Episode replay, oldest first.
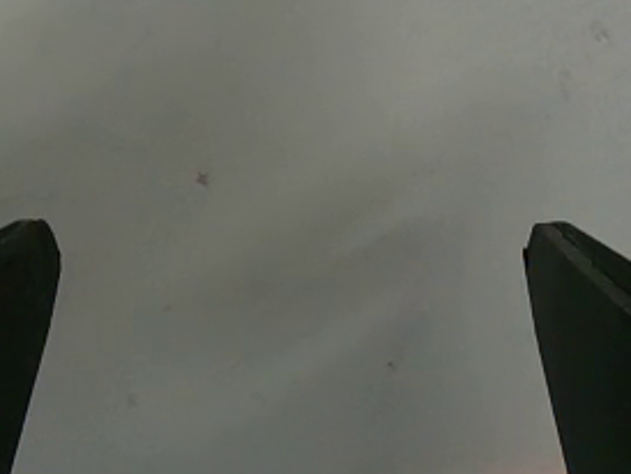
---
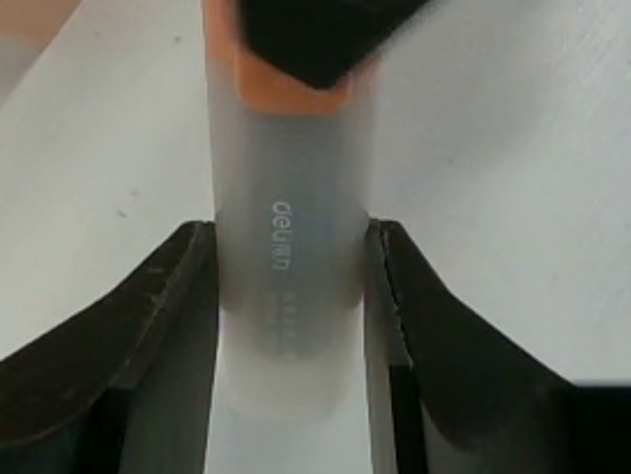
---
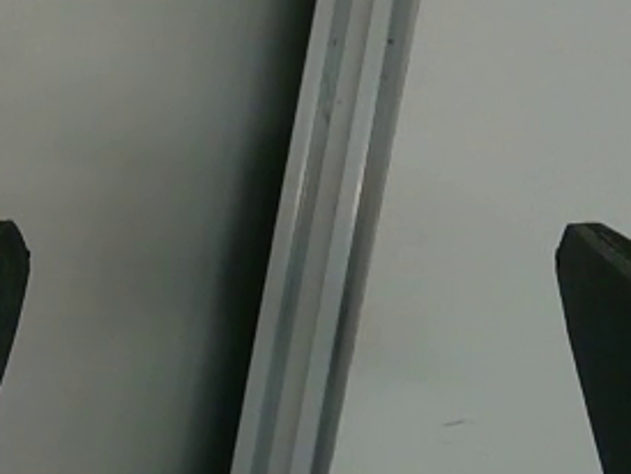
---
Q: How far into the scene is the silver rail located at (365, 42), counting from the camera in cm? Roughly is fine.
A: Close to 44 cm.
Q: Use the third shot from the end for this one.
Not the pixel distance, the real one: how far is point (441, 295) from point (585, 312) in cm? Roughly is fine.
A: My estimate is 7 cm.
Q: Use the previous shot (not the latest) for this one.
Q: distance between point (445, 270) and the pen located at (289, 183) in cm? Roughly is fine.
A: Approximately 16 cm.
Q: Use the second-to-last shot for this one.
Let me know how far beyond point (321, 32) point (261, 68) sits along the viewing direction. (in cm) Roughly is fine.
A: About 3 cm.
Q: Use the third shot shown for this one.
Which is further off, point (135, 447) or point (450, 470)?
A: Point (135, 447) is further.
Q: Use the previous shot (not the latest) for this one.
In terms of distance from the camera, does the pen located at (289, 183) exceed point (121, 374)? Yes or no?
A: Yes
